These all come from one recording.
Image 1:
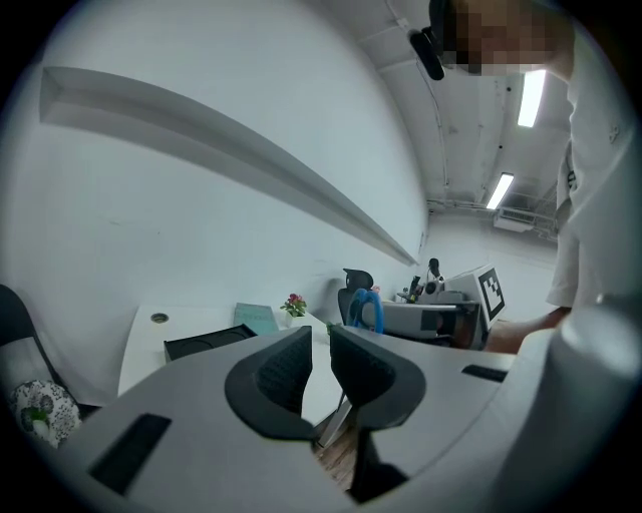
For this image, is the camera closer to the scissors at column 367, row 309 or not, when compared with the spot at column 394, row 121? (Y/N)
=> Y
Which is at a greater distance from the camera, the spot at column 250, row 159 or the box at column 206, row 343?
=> spot at column 250, row 159
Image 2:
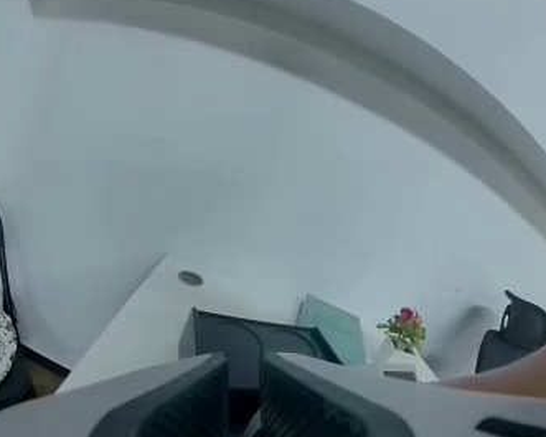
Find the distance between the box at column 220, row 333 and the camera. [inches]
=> 13.3
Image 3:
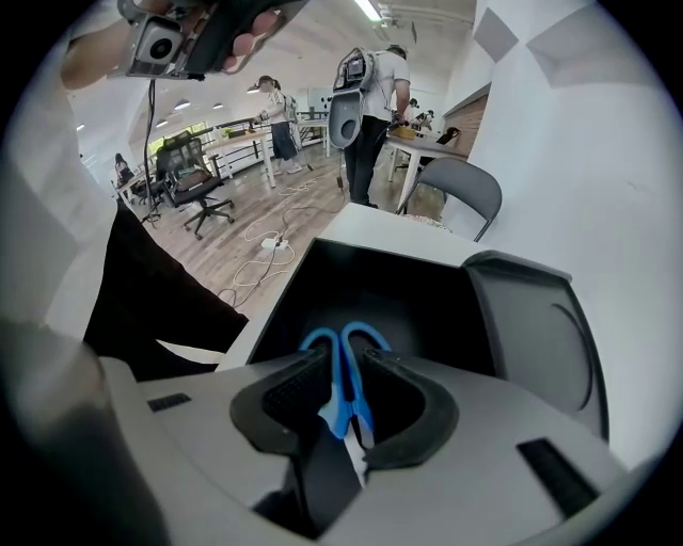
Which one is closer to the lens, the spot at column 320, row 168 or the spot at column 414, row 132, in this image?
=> spot at column 414, row 132
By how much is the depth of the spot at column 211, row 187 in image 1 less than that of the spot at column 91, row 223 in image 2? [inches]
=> 4.8
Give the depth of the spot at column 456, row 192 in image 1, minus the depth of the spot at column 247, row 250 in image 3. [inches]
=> 53.0
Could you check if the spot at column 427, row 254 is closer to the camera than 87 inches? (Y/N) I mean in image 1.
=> N
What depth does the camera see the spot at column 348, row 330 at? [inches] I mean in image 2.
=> 22.6
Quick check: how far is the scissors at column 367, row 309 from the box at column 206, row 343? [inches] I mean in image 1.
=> 16.0
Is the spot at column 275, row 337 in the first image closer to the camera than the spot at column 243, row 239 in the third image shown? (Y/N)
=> Y
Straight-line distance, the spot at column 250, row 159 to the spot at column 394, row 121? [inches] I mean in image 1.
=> 67.2
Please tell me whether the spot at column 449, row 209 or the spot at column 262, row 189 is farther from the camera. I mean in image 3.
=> spot at column 262, row 189
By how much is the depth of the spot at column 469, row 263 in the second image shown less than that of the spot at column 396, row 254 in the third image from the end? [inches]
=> 64.3
